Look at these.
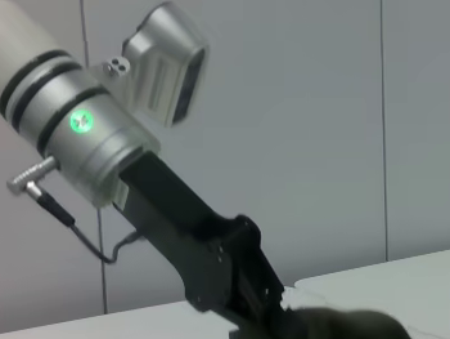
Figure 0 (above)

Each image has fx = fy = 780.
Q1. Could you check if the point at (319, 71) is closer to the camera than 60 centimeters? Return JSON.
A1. {"value": false}

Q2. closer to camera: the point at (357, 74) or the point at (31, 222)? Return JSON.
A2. {"value": "point at (31, 222)"}

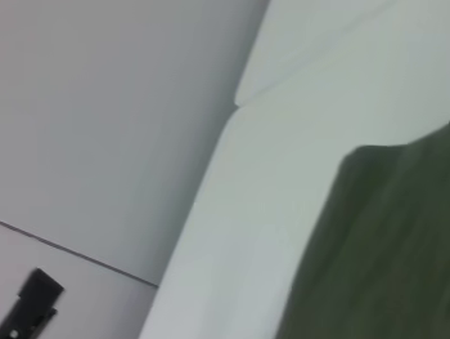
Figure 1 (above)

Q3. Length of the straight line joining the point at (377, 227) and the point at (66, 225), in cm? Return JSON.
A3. {"value_cm": 49.8}

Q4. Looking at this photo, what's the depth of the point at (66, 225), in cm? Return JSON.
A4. {"value_cm": 86.4}

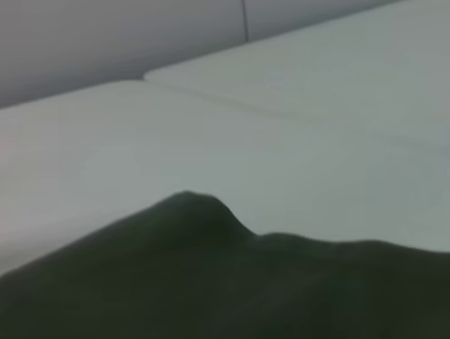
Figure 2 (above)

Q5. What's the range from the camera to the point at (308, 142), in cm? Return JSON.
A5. {"value_cm": 59.4}

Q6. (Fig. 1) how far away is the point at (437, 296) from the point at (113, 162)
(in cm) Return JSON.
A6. {"value_cm": 58.2}

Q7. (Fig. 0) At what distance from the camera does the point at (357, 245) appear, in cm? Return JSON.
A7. {"value_cm": 103.5}

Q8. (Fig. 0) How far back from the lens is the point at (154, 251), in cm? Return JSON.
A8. {"value_cm": 92.9}

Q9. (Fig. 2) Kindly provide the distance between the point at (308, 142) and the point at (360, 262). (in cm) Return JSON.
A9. {"value_cm": 21.0}

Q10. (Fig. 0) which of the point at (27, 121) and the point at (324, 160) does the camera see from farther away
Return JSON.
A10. {"value": "point at (324, 160)"}

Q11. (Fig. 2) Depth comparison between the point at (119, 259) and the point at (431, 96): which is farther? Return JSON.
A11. {"value": "point at (431, 96)"}

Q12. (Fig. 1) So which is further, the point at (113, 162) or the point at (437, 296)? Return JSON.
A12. {"value": "point at (113, 162)"}

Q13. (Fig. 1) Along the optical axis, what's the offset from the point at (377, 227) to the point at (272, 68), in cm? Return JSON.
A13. {"value_cm": 37.1}

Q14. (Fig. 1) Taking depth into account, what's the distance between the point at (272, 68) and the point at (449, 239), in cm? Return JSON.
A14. {"value_cm": 46.8}

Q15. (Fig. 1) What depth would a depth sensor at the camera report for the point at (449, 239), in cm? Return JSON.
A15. {"value_cm": 36.7}

